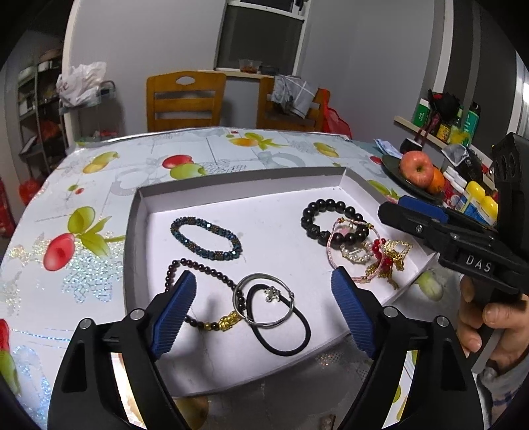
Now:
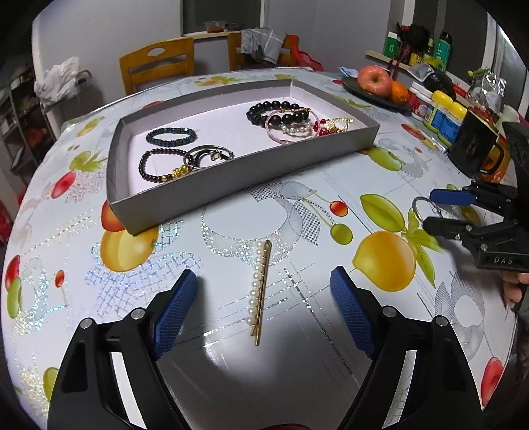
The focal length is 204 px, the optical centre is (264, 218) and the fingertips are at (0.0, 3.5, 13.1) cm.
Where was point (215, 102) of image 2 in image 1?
[260, 188]
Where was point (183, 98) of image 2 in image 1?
[222, 177]
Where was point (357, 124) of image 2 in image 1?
[418, 252]
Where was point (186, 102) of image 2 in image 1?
[226, 183]
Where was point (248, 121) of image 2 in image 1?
[302, 230]
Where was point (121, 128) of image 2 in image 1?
[138, 204]
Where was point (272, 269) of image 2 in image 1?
out of view
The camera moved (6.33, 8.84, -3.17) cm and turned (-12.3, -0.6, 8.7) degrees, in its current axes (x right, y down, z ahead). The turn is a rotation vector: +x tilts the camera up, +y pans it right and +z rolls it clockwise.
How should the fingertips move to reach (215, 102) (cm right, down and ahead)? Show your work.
Same point in image 1: (260, 188)
Lens distortion: too large to triangulate
Estimated depth ≈ 26.9 cm
Right of the camera ≈ -7.6 cm
Down from the camera ≈ -17.7 cm
From the fingertips = (right, down, depth) − fingertips = (-7.6, -17.7, 26.9) − (0.0, 3.5, 13.1) = (-7.6, -21.2, 13.8) cm
Between the fingers? no
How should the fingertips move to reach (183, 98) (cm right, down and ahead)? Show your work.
Same point in image 1: (222, 177)
Lens distortion: too large to triangulate
Estimated depth ≈ 23.9 cm
Right of the camera ≈ -11.8 cm
Down from the camera ≈ -17.2 cm
From the fingertips = (right, down, depth) − fingertips = (-11.8, -17.2, 23.9) − (0.0, 3.5, 13.1) = (-11.8, -20.7, 10.8) cm
Between the fingers? no
